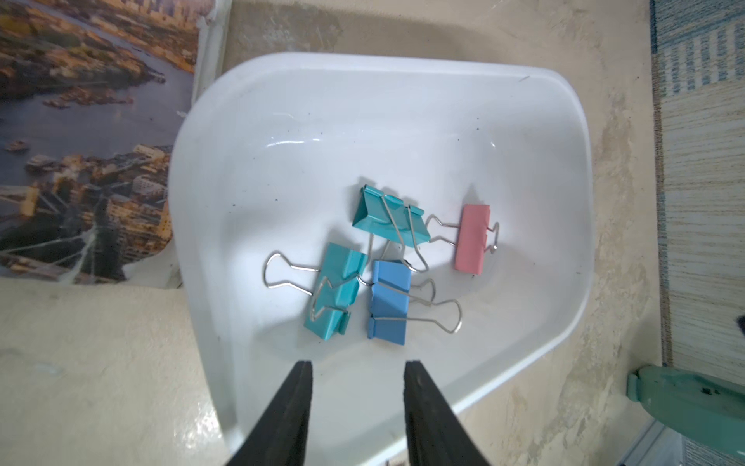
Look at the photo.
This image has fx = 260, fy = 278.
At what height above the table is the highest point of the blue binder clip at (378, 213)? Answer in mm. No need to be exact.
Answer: 19 mm
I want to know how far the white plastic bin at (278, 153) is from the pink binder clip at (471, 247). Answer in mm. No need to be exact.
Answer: 157 mm
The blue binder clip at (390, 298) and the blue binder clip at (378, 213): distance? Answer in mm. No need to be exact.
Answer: 56 mm
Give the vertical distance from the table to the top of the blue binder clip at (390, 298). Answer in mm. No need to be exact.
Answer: 17 mm
